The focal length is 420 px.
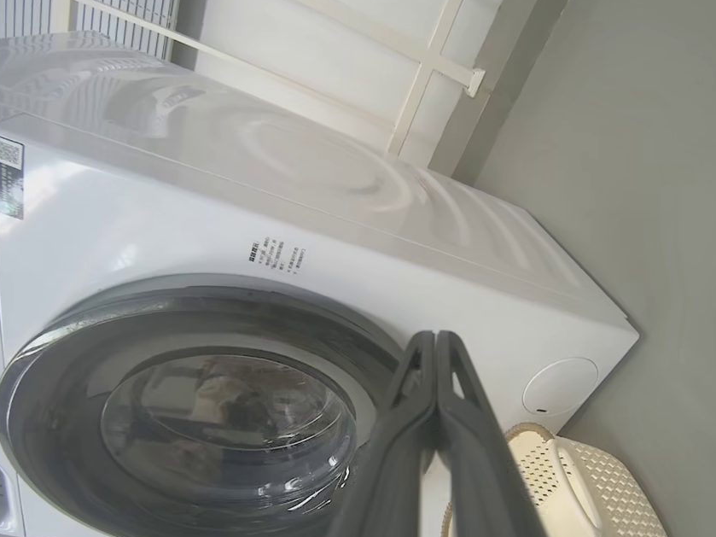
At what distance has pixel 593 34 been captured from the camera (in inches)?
35.36

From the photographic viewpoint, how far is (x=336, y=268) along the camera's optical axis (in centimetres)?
43.7

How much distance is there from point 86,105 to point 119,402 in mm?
323

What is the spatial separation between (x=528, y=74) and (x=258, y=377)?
42.27 inches

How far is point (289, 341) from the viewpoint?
0.442m

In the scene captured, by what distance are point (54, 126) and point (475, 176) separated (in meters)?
1.080

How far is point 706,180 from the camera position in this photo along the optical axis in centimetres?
50.7

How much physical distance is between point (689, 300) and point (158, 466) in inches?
29.96

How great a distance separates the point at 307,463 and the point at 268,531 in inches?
4.73

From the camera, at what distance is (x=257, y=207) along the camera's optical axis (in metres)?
0.416

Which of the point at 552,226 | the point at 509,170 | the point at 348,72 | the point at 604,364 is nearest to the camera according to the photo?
the point at 604,364

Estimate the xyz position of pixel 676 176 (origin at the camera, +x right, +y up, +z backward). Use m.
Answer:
(0.462, 0.139, -0.560)

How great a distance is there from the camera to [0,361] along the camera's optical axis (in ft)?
1.579

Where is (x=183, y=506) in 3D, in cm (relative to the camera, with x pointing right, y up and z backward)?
(-25.8, -35.2, -62.7)

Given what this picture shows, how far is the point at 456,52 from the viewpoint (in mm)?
1334

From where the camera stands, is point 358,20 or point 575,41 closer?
point 575,41

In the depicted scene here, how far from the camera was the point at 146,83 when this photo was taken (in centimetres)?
61.4

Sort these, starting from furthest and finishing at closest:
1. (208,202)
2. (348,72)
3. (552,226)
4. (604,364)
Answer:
(348,72), (552,226), (604,364), (208,202)

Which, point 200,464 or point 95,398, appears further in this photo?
point 200,464

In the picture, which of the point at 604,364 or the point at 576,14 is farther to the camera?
the point at 576,14

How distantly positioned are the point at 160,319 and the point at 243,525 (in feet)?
1.330

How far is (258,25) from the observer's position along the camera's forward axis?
4.385 ft

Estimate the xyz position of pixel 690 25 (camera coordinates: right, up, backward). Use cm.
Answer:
(52.7, 39.4, -61.8)
